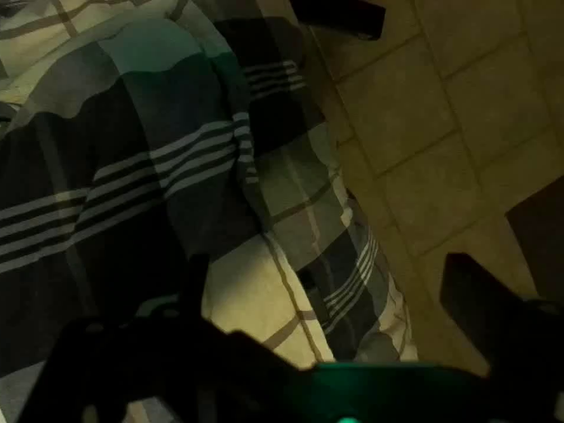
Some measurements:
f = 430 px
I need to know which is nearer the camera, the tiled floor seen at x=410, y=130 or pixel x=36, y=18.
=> pixel x=36, y=18
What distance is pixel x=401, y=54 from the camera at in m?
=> 1.39
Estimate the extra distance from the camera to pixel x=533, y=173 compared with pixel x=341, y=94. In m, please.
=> 0.24
